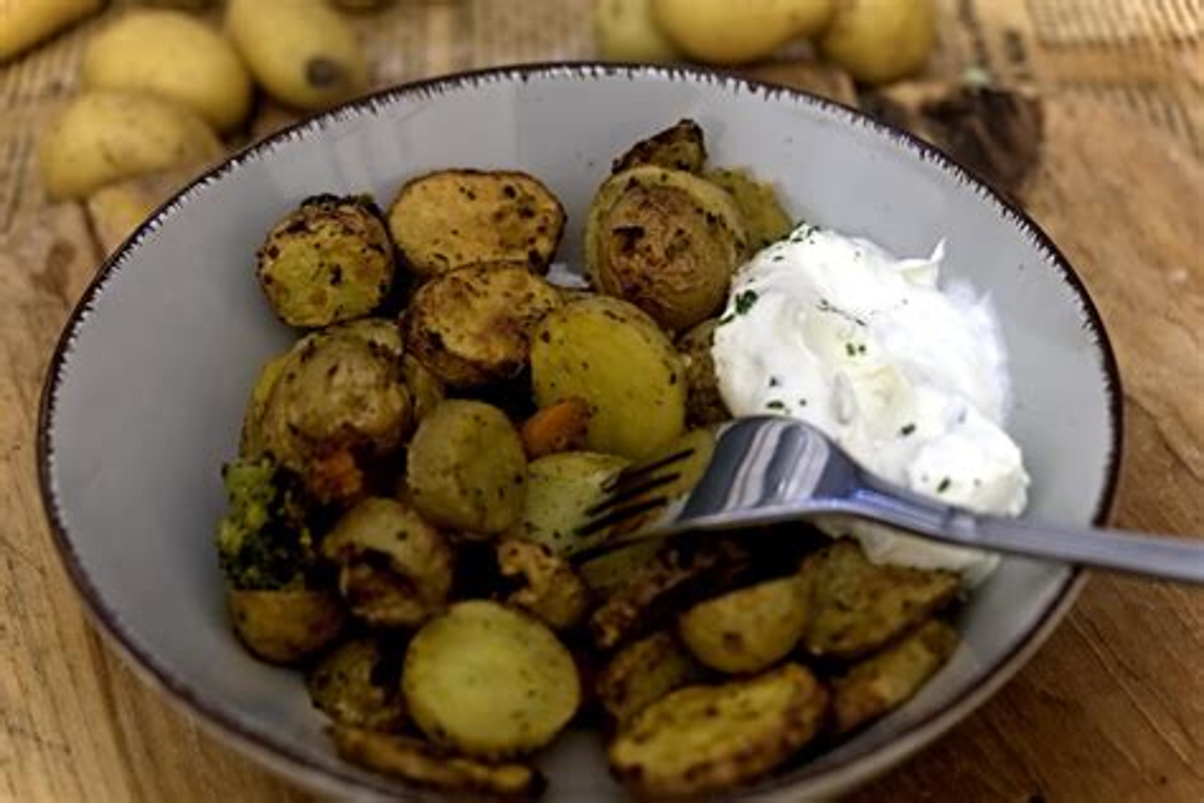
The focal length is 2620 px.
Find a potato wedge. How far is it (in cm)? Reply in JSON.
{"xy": [488, 682], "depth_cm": 50.7}
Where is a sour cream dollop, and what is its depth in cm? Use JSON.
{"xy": [880, 377], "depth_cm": 55.4}
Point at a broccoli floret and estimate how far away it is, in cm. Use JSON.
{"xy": [265, 527], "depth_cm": 53.1}
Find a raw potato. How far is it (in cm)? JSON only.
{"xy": [120, 141], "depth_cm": 71.5}
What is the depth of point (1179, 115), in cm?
74.0
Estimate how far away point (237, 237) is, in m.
0.609
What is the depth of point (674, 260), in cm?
58.0
